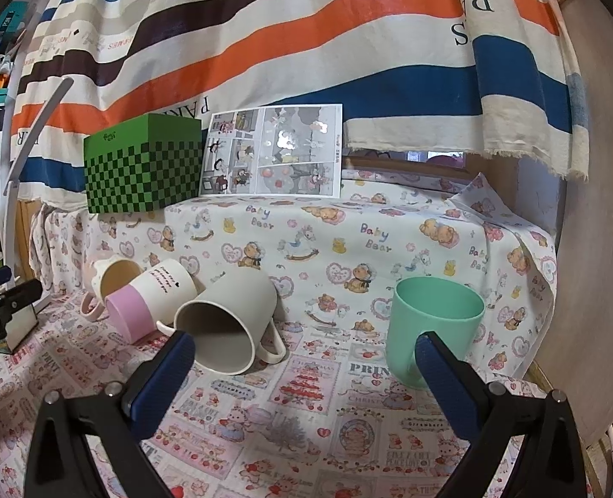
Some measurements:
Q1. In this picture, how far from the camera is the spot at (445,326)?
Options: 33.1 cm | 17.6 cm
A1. 17.6 cm

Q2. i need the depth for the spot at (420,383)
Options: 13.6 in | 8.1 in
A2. 8.1 in

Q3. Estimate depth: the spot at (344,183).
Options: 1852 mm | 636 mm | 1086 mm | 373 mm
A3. 373 mm

